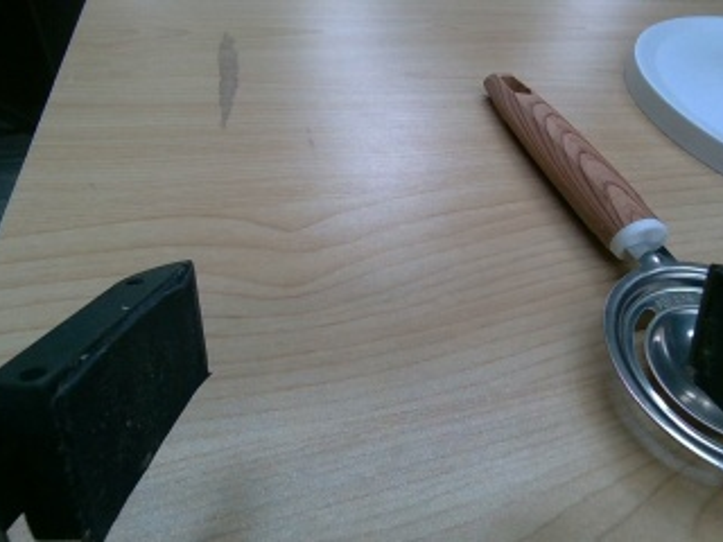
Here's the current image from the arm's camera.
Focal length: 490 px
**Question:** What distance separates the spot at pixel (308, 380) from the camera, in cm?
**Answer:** 13.3 centimetres

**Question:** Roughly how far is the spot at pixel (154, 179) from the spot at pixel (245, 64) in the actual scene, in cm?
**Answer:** 9.4 centimetres

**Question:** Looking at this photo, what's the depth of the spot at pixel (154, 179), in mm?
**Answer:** 185 millimetres

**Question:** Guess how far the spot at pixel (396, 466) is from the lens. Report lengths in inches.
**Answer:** 4.7 inches

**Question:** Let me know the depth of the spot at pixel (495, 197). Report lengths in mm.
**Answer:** 188 millimetres

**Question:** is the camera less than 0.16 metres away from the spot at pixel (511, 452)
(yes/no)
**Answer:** yes

